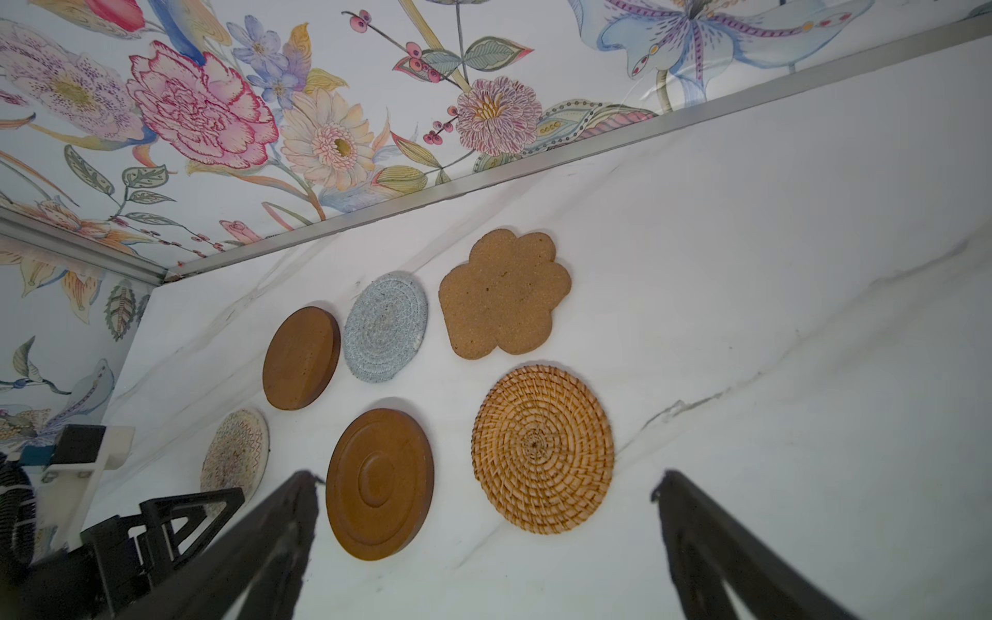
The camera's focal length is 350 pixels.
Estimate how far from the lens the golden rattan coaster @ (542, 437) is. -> 25.5 centimeters
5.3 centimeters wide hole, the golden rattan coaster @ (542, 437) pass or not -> No
